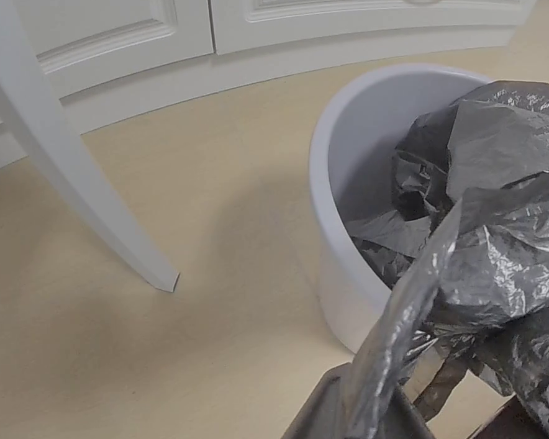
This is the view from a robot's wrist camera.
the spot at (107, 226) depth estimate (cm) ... 24.4
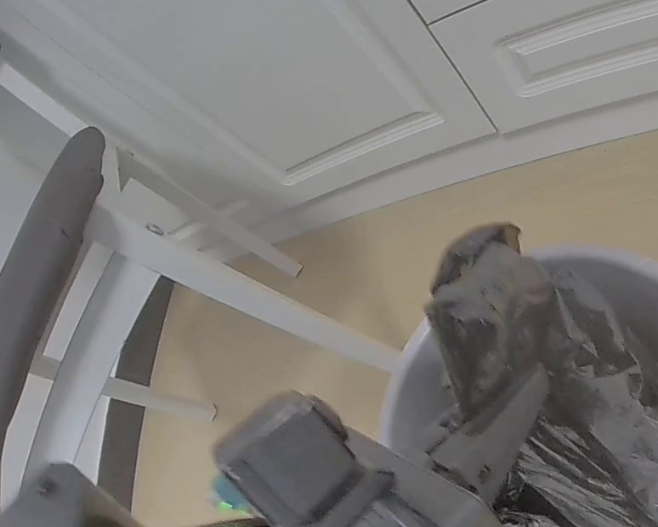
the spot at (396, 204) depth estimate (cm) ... 74.6
